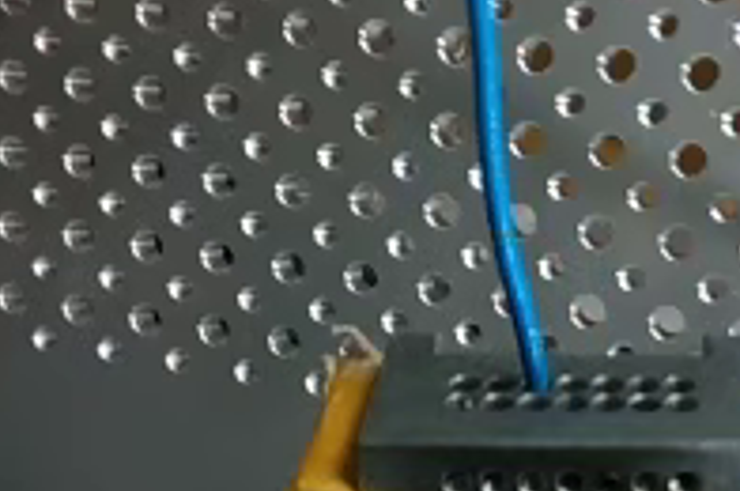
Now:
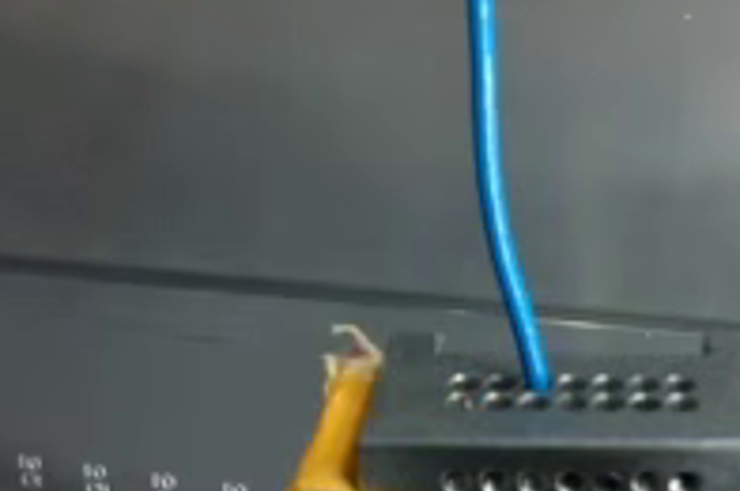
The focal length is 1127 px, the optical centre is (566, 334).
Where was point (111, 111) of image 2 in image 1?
out of view
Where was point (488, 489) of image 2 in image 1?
moved
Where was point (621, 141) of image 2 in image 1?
out of view
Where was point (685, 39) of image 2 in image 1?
hidden
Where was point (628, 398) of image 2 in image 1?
on the gripper
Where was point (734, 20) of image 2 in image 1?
hidden
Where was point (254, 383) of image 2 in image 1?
out of view
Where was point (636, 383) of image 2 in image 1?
on the gripper
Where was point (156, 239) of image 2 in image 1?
out of view
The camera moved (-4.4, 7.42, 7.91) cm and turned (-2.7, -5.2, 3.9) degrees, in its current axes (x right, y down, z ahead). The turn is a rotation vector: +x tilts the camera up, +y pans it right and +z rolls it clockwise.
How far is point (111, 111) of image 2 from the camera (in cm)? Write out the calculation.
In image 1: out of view, so can't triangulate
Estimated depth ≈ 26.4 cm
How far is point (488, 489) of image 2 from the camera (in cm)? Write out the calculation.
In image 1: it moved, so can't triangulate
Estimated depth ≈ 11.4 cm
